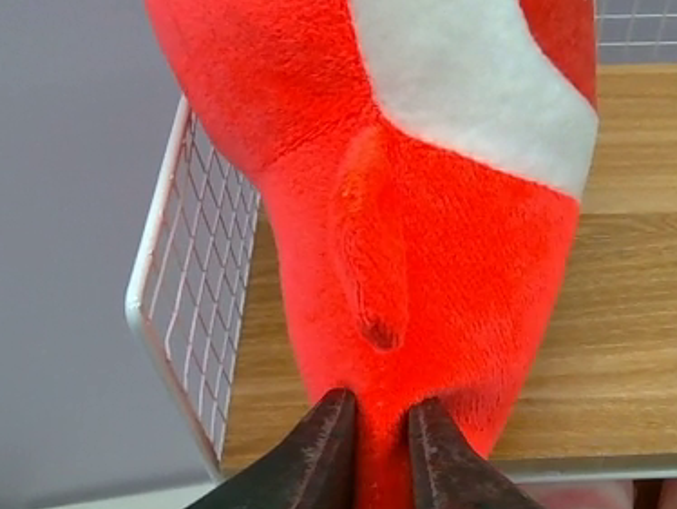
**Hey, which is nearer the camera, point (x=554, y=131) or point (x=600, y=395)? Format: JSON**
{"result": "point (x=554, y=131)"}

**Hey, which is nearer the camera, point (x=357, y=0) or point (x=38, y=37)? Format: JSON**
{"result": "point (x=357, y=0)"}

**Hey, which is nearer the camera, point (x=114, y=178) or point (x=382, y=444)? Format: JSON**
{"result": "point (x=382, y=444)"}

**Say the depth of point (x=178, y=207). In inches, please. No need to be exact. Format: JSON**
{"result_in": 7}

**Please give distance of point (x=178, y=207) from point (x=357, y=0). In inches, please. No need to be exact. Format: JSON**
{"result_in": 3}

